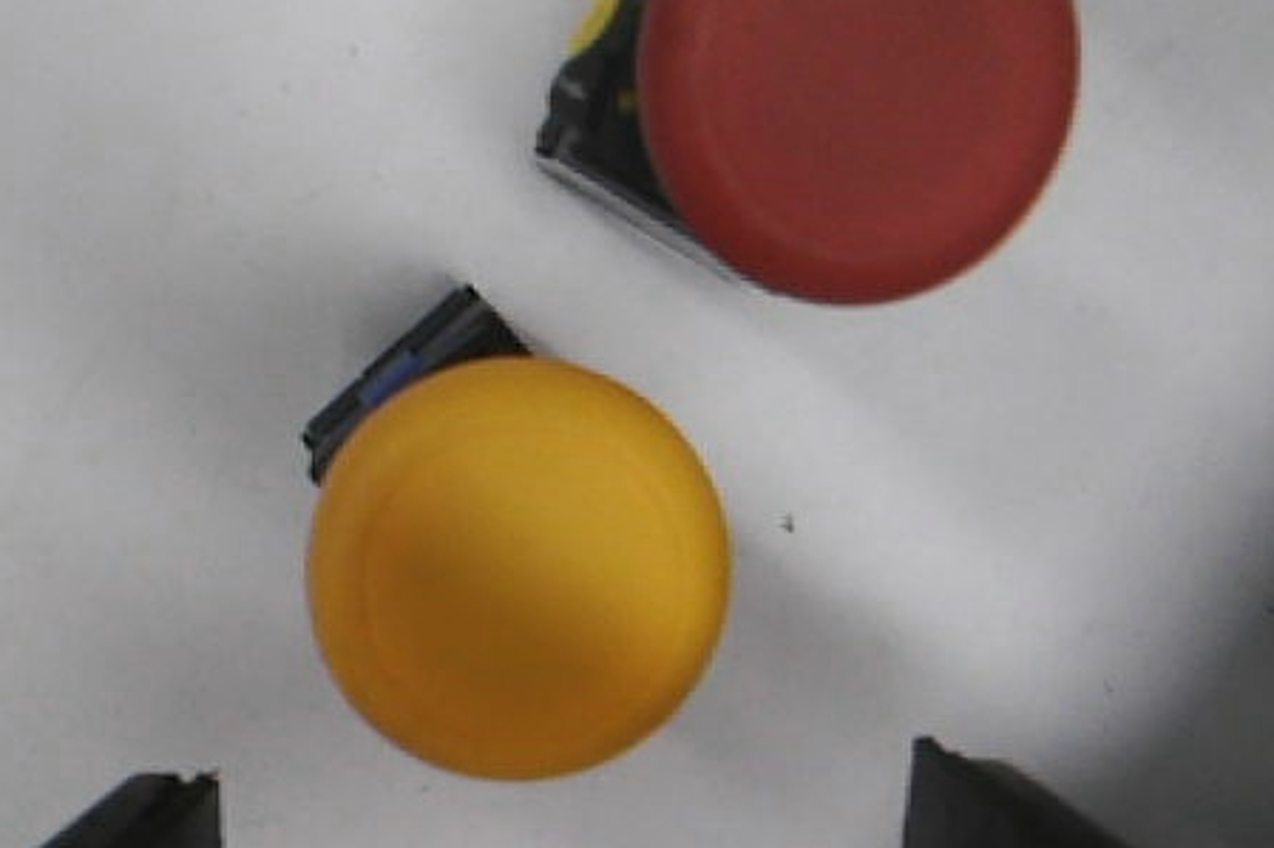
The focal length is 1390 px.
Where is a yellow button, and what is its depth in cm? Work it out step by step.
Pixel: (520, 568)
Edge pixels: (355, 705), (654, 406)
Size in pixels = √((654 − 355)² + (705 − 406)²) = 423 px
True size ≈ 3.8 cm
Depth = focal length × true size / size in pixels = 1390 × 3.8 / 423 = 12.5 cm
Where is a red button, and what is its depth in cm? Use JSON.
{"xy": [855, 97], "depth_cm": 11.9}
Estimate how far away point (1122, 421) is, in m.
0.208
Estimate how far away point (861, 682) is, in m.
0.212
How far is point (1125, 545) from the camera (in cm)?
21.2
